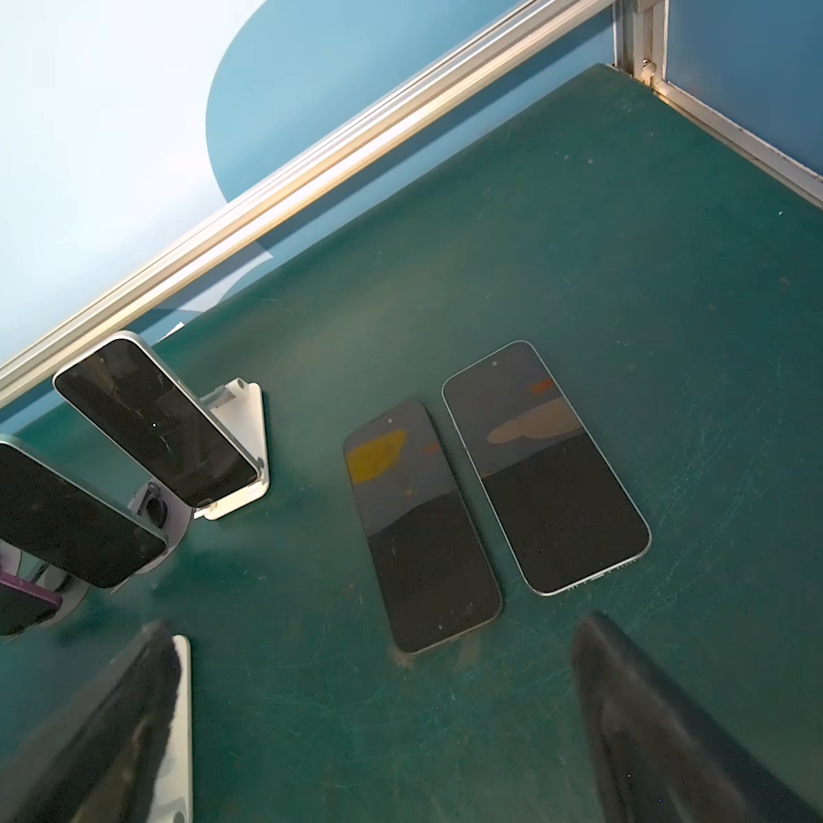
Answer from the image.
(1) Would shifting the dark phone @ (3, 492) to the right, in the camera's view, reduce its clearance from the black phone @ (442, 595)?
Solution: yes
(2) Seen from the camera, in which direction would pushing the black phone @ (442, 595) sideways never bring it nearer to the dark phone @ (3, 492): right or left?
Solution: right
